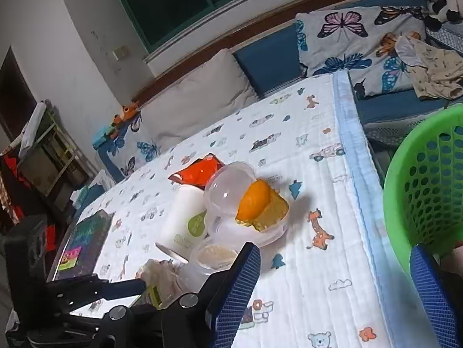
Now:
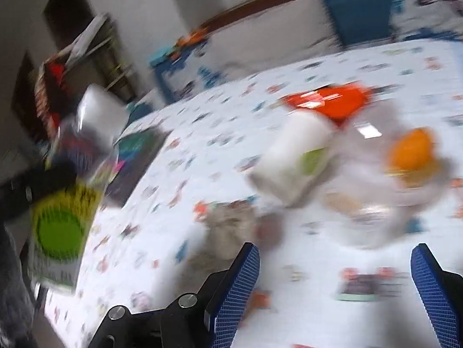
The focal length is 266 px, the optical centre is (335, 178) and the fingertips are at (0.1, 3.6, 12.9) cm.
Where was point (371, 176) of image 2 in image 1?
[236, 227]
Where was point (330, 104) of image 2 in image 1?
[199, 176]
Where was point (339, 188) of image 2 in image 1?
[214, 242]
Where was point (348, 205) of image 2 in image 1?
[220, 255]
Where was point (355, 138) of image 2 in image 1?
[216, 200]
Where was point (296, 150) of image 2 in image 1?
[181, 218]
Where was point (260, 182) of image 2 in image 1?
[165, 249]
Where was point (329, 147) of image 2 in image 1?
[207, 210]
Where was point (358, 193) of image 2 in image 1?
[226, 243]
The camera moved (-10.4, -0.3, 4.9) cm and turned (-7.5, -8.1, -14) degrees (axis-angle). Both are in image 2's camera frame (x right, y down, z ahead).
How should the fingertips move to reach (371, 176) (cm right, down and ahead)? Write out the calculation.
Same point in image 1: (236, 227)
Lens distortion: too large to triangulate
Estimated depth ≈ 22.5 cm
Right of the camera = (x - centre x) × depth / focal length = (371 - 335) × 22.5 / 266 = 3.0 cm
Down from the camera = (y - centre y) × depth / focal length = (176 - 178) × 22.5 / 266 = -0.2 cm
Offset = (right, down, depth) - fingertips = (3.0, -0.2, 22.5) - (0.1, 3.6, 12.9) = (2.9, -3.8, 9.6) cm
Would closing now pinch that exact spot? no
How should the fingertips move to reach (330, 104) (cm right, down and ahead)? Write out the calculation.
Same point in image 1: (199, 176)
Lens distortion: too large to triangulate
Estimated depth ≈ 25.0 cm
Right of the camera = (x - centre x) × depth / focal length = (330 - 335) × 25.0 / 266 = -0.5 cm
Down from the camera = (y - centre y) × depth / focal length = (104 - 178) × 25.0 / 266 = -7.0 cm
Offset = (right, down, depth) - fingertips = (-0.5, -7.0, 25.0) - (0.1, 3.6, 12.9) = (-0.6, -10.6, 12.1) cm
Would closing now pinch that exact spot? no
